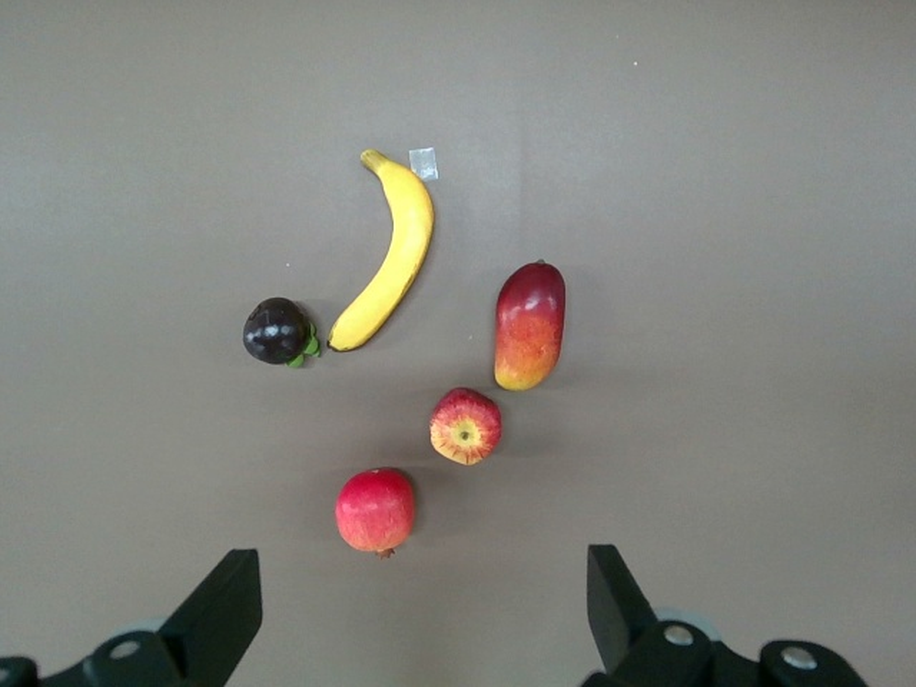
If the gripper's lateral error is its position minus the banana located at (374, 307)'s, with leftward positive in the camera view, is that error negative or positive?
negative
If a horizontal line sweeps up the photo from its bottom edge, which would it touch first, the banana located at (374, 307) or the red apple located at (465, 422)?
the red apple
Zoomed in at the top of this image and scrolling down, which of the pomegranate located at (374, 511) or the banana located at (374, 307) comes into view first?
the banana
